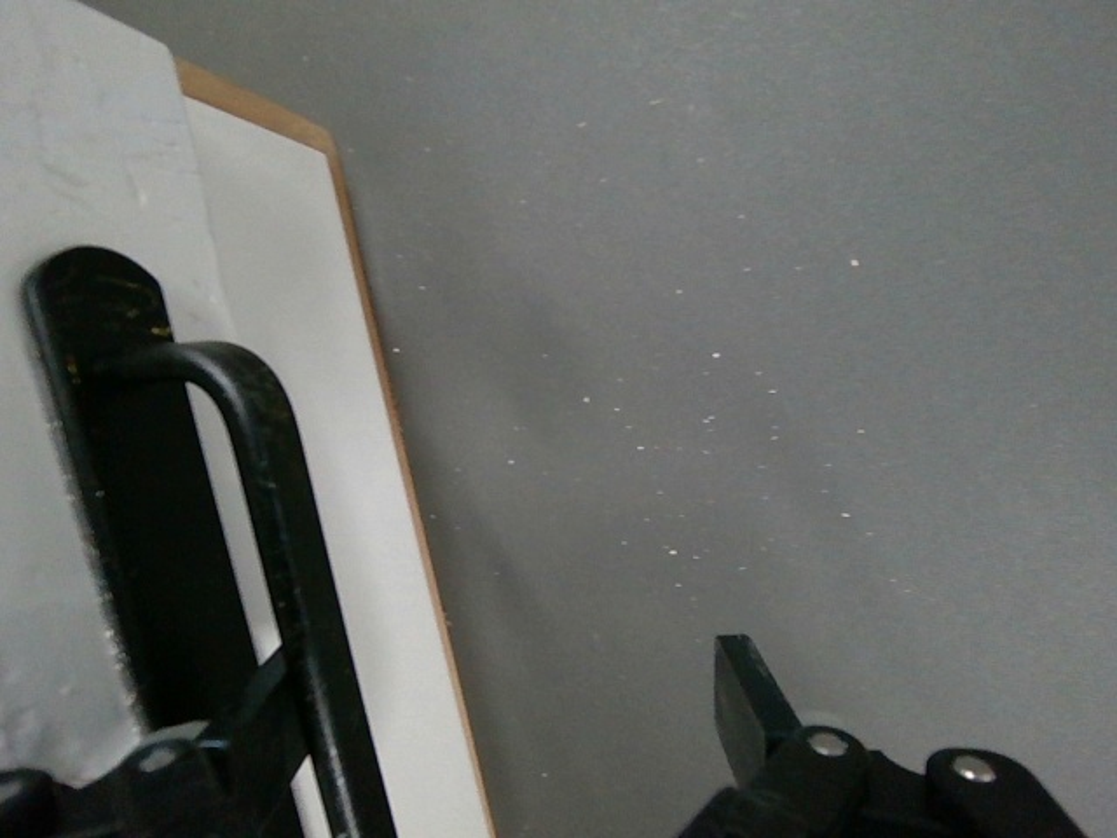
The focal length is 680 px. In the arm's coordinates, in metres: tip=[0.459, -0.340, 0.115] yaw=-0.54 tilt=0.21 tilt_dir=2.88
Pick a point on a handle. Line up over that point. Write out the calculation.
Handle: at (264, 524)
Spot straight below the gripper: (600, 531)
Offset right in the picture ≈ -0.033 m
Offset up in the picture ≈ 0.053 m
Picture right, in the arm's axes = (cos(yaw), sin(yaw)) = (cos(-0.54), sin(-0.54)) = (0.858, -0.514)
Picture up, in the arm's axes = (-sin(yaw), cos(yaw)) = (0.514, 0.858)
Move = offset right · picture right + offset up · picture up = -0.033 · (0.858, -0.514) + 0.053 · (0.514, 0.858) = (-0.001, 0.062) m
Goal = tip + move = (0.459, -0.340) + (-0.001, 0.062) = (0.458, -0.278) m
Length of the move = √((-0.001)² + 0.062²) = 0.062 m
Lined up to begin with (within 0.02 m)? 0.062 ≥ 0.02, so no
